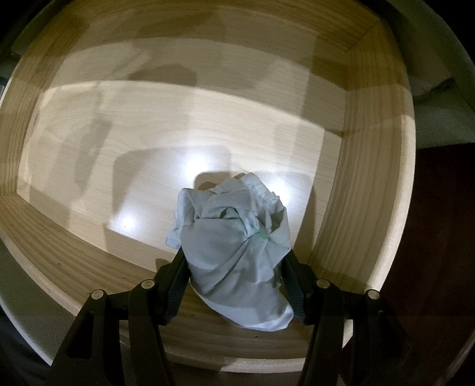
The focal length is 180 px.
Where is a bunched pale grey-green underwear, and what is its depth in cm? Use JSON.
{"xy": [237, 246], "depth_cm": 8.6}
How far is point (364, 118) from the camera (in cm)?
10.4
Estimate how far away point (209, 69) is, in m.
0.097
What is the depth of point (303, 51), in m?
0.099
